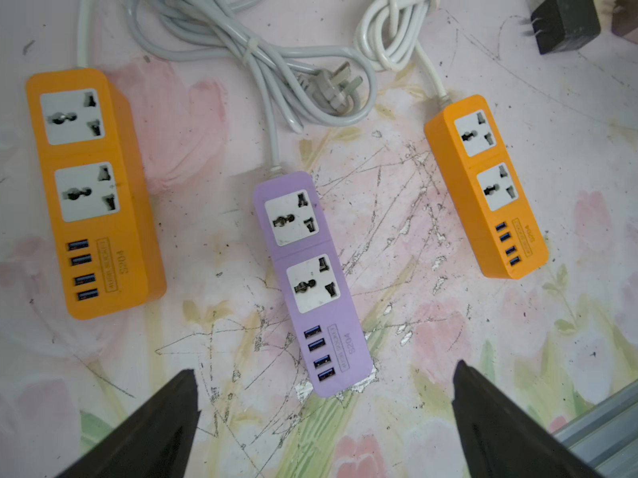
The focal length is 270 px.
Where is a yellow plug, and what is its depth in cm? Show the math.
Location: (466, 143)
Edges: (450, 105), (521, 277)
Apparent size = √((521 − 450)² + (277 − 105)²) = 186 px
True size ≈ 15.7 cm
Depth = focal length × true size / apparent size = 270 × 15.7 / 186 = 22.8 cm
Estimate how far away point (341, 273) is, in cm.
20.8
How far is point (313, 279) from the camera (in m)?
0.204
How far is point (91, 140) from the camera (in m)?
0.184
